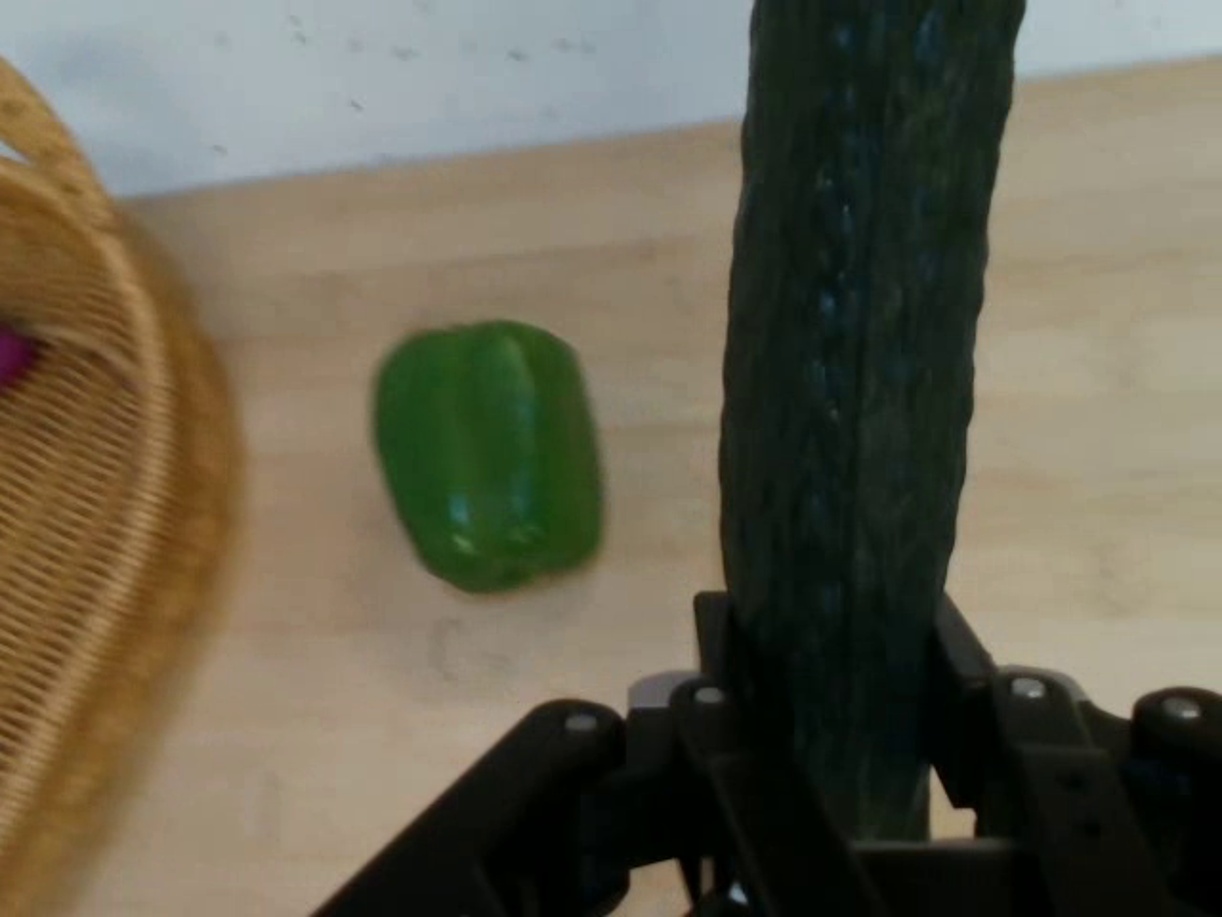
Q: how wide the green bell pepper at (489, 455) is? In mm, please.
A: 75 mm
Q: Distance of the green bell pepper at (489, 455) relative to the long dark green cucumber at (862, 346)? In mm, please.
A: 234 mm
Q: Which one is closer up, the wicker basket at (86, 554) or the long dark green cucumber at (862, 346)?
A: The long dark green cucumber
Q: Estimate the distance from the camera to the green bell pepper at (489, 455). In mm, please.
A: 363 mm
